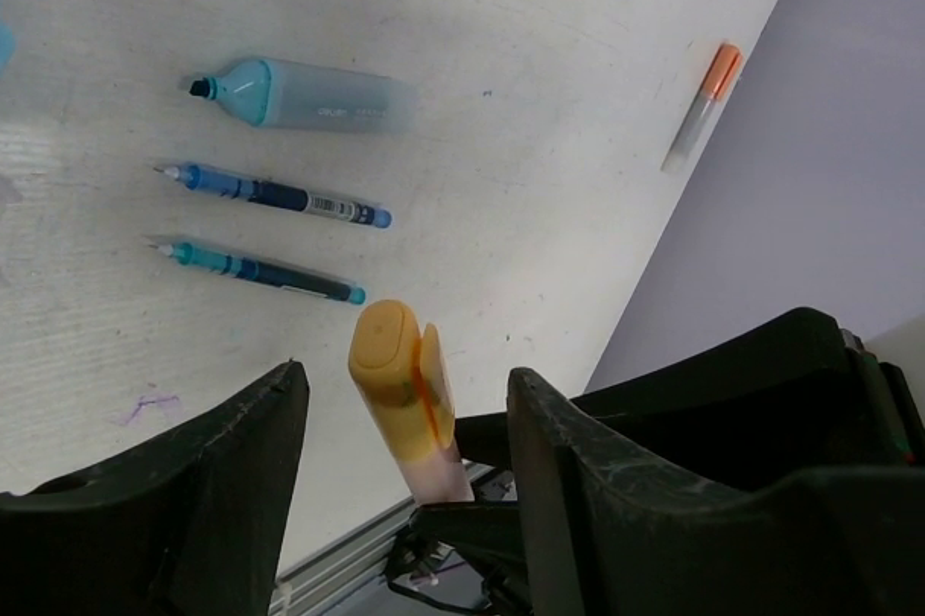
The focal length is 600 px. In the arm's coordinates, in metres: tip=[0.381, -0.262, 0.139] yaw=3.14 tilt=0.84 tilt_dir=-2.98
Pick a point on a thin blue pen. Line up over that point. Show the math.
Thin blue pen: at (200, 177)
Going straight down, the gripper lands at: (405, 378)
Gap right in the picture ≈ 0.014 m (as if seen from straight overhead; perspective puts the point's pixel left of the landing spot)
Gap up in the picture ≈ 0.005 m
Picture right, in the arm's axes = (cos(yaw), sin(yaw)) = (cos(3.14), sin(3.14)) = (-1.000, 0.002)
Picture up, in the arm's axes = (-sin(yaw), cos(yaw)) = (-0.002, -1.000)
Move = gap right × picture right + gap up × picture up = 0.014 × (-1.000, 0.002) + 0.005 × (-0.002, -1.000) = (-0.014, -0.005) m
New position = tip + move = (0.381, -0.262) + (-0.014, -0.005) = (0.367, -0.267) m
Length of the move = √((-0.014)² + (-0.005)²) = 0.015 m
Already lined up (within 0.02 m)? 0.015 < 0.02, so yes
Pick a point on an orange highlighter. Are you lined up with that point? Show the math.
Orange highlighter: at (396, 362)
Going straight down, the gripper lands at: (405, 378)
Gap right in the picture ≈ -0.008 m
Gap up in the picture ≈ 0.018 m
Picture right, in the arm's axes = (cos(yaw), sin(yaw)) = (cos(3.14), sin(3.14)) = (-1.000, 0.002)
Picture up, in the arm's axes = (-sin(yaw), cos(yaw)) = (-0.002, -1.000)
Move = gap right × picture right + gap up × picture up = -0.008 × (-1.000, 0.002) + 0.018 × (-0.002, -1.000) = (0.008, -0.018) m
New position = tip + move = (0.381, -0.262) + (0.008, -0.018) = (0.389, -0.280) m
Length of the move = √(0.008² + (-0.018)²) = 0.01970 m
Lined up (within 0.02 m)? 0.01970 < 0.02, so yes
